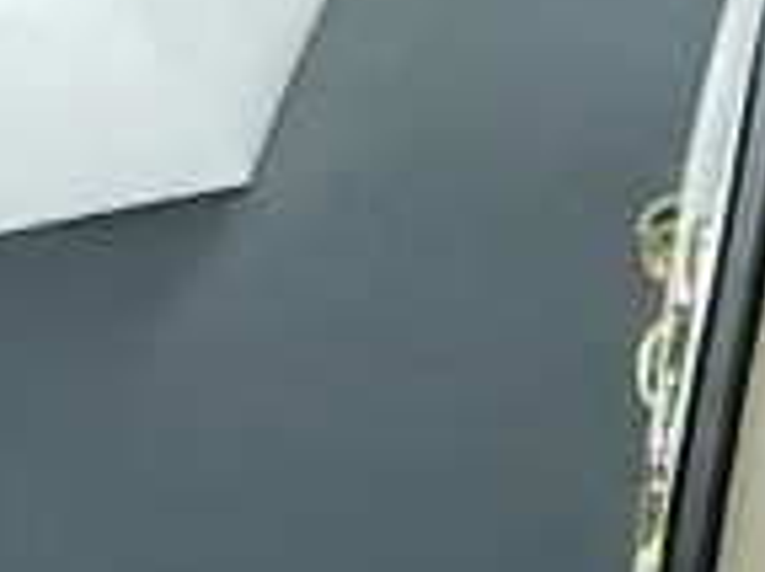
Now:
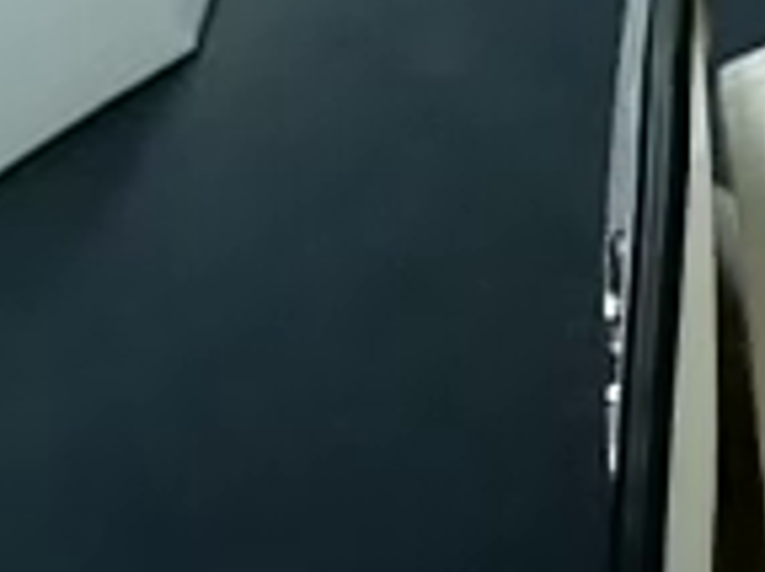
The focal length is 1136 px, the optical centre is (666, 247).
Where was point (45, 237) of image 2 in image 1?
[88, 317]
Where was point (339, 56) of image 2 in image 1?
[381, 253]
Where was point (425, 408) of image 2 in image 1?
out of view
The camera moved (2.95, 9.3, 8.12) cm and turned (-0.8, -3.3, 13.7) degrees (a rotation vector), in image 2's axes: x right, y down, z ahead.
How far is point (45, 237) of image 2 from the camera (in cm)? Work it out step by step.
Same point in image 1: (88, 317)
Lens distortion: too large to triangulate
Estimated depth ≈ 43.3 cm
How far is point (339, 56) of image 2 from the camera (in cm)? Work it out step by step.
Same point in image 1: (381, 253)
Lens distortion: too large to triangulate
Estimated depth ≈ 40.7 cm
